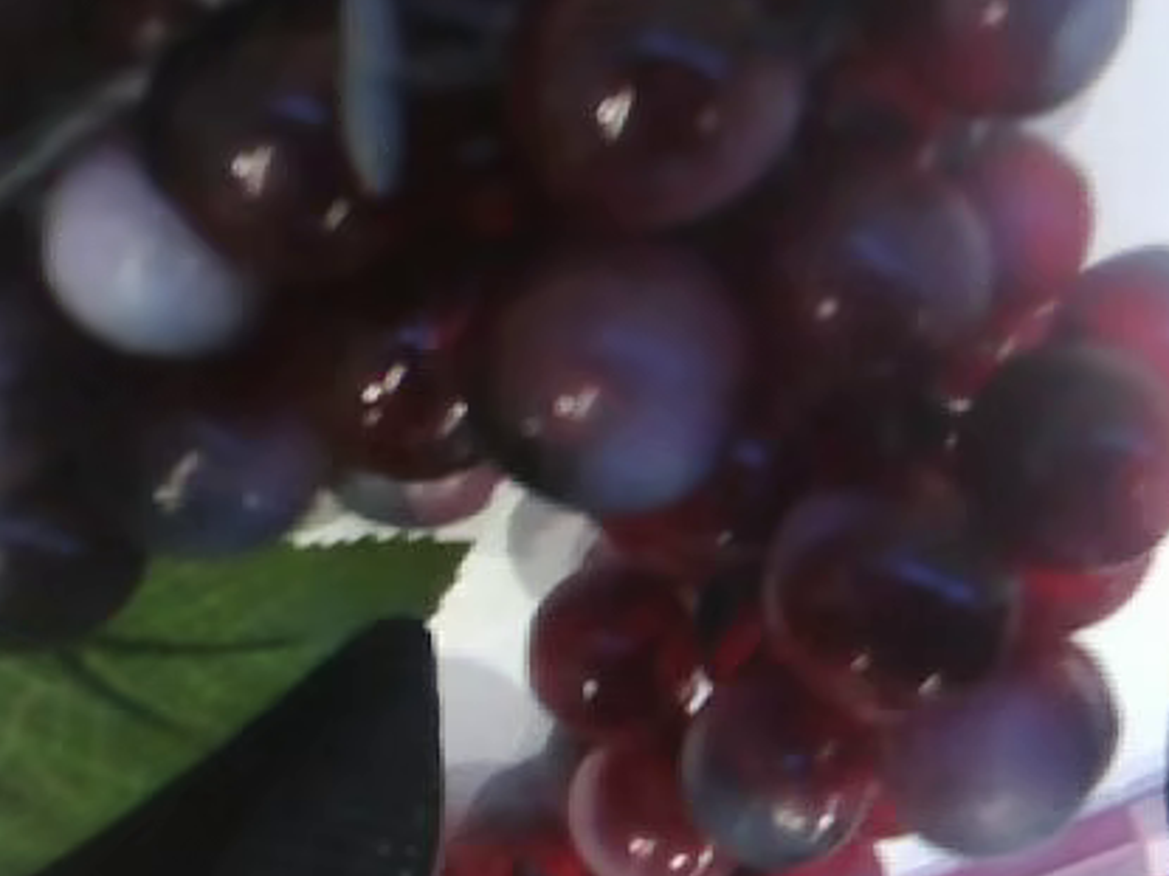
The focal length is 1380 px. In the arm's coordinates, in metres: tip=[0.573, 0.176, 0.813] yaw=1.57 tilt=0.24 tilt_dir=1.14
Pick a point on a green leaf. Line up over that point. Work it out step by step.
Green leaf: pixel (133, 674)
Spot straight below the gripper: (811, 712)
Offset right in the picture ≈ -0.059 m
Offset up in the picture ≈ -0.003 m
Picture right, in the arm's axes = (cos(yaw), sin(yaw)) = (cos(1.57), sin(1.57)) = (0.001, 1.000)
Picture up, in the arm's axes = (-sin(yaw), cos(yaw)) = (-1.000, 0.001)
Move = offset right × picture right + offset up × picture up = -0.059 × (0.001, 1.000) + (-0.003) × (-1.000, 0.001) = (0.003, -0.059) m
New position = tip + move = (0.573, 0.176) + (0.003, -0.059) = (0.576, 0.117) m
Length of the move = √(0.003² + (-0.059)²) = 0.059 m
Lined up before the move (within 0.02 m)? 0.059 ≥ 0.02, so no
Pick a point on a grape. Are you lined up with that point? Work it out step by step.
Grape: pixel (725, 367)
Spot straight below the gripper: (811, 712)
Offset right in the picture ≈ -0.010 m
Offset up in the picture ≈ 0.041 m
Picture right, in the arm's axes = (cos(yaw), sin(yaw)) = (cos(1.57), sin(1.57)) = (0.001, 1.000)
Picture up, in the arm's axes = (-sin(yaw), cos(yaw)) = (-1.000, 0.001)
Move = offset right × picture right + offset up × picture up = -0.010 × (0.001, 1.000) + 0.041 × (-1.000, 0.001) = (-0.041, -0.010) m
New position = tip + move = (0.573, 0.176) + (-0.041, -0.010) = (0.532, 0.166) m
Length of the move = √((-0.041)² + (-0.010)²) = 0.042 m
Lined up (within 0.02 m)? 0.042 ≥ 0.02, so no
